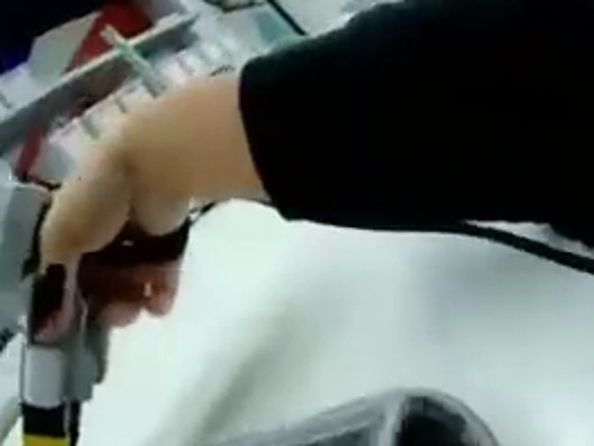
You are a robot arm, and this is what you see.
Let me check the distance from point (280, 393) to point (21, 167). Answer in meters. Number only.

3.16

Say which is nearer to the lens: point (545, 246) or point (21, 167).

point (545, 246)

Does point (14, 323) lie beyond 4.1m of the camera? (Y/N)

N.

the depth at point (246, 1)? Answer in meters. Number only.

1.79

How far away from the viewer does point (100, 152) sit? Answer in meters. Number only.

0.24

